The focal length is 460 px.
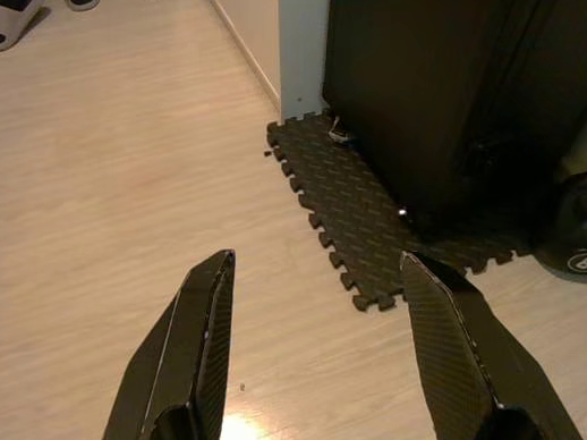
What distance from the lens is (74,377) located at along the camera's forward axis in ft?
2.78

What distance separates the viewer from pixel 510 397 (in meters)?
0.07

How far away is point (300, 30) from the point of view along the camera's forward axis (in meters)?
1.01

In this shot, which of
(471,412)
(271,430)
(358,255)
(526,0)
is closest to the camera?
(471,412)

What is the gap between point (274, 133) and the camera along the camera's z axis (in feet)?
3.90

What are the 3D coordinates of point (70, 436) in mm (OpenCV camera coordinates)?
(-378, 366, 795)

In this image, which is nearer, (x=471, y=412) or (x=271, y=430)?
(x=471, y=412)

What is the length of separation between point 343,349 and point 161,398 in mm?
840

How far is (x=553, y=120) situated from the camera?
83.2cm

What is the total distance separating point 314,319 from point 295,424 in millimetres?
193

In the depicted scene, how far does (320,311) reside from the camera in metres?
0.92

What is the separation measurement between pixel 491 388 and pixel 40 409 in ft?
3.07

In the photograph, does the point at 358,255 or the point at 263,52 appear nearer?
the point at 358,255

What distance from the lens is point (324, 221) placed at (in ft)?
3.35

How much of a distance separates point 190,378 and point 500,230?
1021mm

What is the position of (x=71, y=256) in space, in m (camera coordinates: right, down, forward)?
(-0.474, 0.079, 0.992)

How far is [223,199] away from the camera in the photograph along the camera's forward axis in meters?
1.09

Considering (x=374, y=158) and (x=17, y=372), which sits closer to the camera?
(x=17, y=372)

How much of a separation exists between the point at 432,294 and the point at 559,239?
36.90 inches

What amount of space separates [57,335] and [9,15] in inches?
46.17

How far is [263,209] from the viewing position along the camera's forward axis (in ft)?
3.51

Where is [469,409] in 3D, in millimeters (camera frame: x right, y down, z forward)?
(28, 30, 77)

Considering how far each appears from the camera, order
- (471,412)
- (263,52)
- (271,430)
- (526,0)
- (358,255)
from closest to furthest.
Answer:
(471,412), (526,0), (271,430), (358,255), (263,52)
